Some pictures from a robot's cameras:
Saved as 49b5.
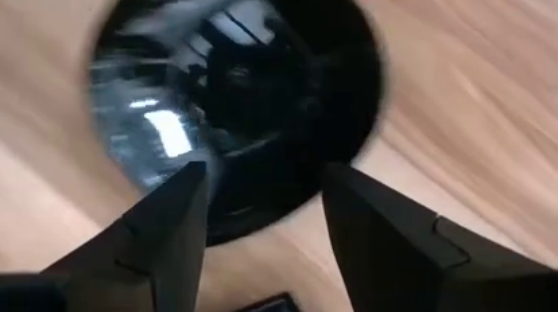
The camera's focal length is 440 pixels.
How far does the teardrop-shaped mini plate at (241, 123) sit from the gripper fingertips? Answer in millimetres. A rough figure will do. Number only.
30

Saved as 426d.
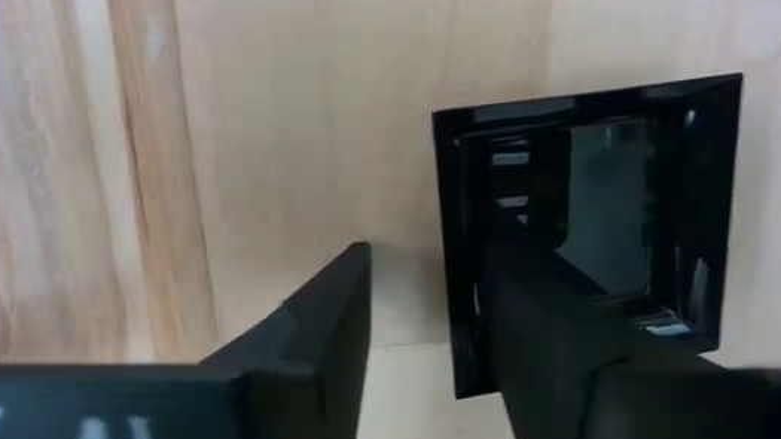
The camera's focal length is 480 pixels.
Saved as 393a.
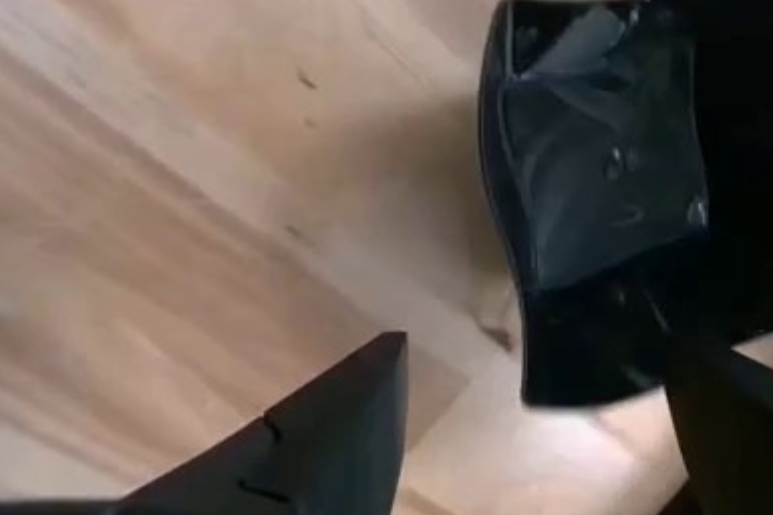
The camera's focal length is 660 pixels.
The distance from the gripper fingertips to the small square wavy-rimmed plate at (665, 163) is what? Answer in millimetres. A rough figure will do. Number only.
69

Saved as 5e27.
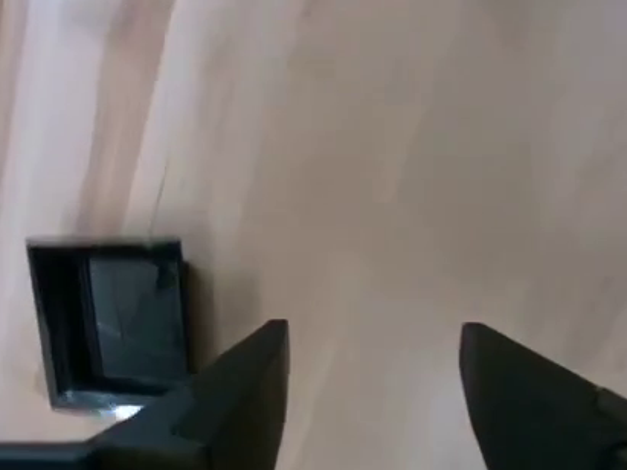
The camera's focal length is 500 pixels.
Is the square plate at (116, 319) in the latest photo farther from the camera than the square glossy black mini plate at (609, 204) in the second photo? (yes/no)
yes

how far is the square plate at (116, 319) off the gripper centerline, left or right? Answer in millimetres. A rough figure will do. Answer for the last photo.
left: 94

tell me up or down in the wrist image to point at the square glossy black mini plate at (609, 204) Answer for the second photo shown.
up

